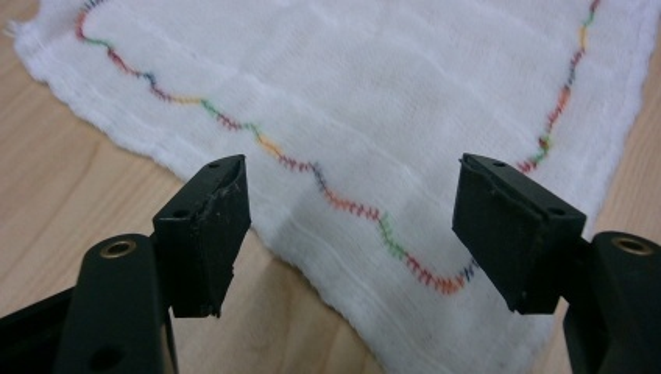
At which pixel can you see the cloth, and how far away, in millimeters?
(374, 100), 145 millimeters

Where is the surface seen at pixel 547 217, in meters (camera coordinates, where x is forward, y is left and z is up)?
(0.067, -0.043, -0.006)

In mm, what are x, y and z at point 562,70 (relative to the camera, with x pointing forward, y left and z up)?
(145, -100, 50)

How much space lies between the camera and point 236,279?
0.379ft

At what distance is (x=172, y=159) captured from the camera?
13.7cm

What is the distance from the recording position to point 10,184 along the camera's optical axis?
0.444ft

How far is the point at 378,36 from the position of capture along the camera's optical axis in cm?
16.1

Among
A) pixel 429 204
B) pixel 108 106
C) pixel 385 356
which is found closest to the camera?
pixel 385 356

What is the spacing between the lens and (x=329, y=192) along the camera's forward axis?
12.8 centimetres

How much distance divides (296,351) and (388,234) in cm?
4.9

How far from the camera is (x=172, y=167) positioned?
135mm

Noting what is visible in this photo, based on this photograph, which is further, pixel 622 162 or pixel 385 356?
pixel 622 162

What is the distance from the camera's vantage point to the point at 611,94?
13.9 centimetres

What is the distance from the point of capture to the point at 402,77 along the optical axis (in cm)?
15.0

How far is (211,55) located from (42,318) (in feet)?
0.438

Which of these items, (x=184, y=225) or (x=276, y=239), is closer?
(x=184, y=225)

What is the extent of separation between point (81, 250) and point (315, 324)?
0.294 feet

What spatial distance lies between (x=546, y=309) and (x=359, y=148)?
0.083 m
